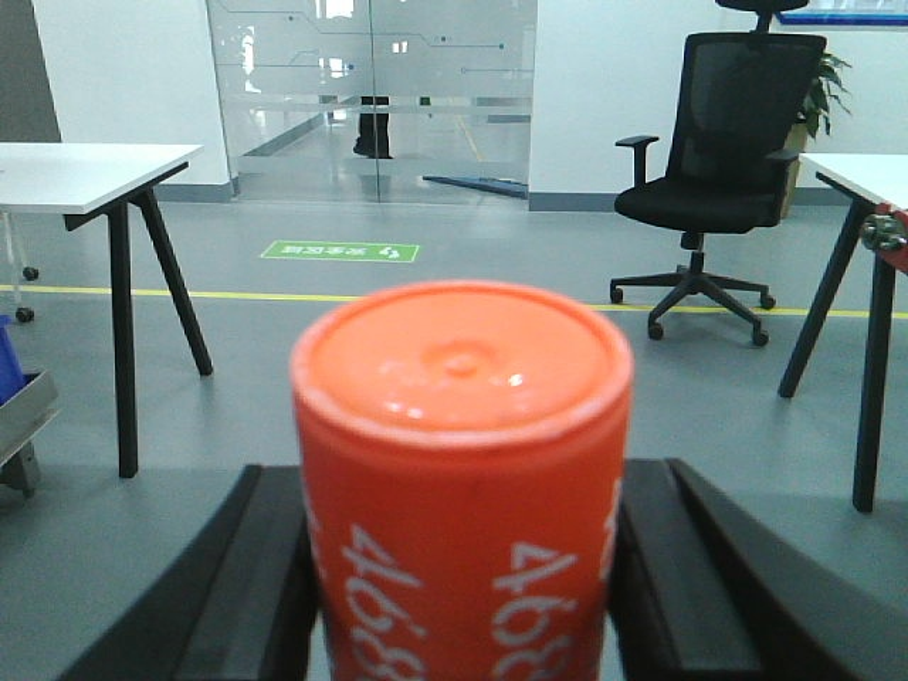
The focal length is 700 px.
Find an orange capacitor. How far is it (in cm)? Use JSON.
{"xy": [461, 405], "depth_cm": 7.7}
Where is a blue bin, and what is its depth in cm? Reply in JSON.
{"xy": [10, 372], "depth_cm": 147.6}
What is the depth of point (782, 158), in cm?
227.2
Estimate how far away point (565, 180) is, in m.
4.02
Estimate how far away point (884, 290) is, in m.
1.61
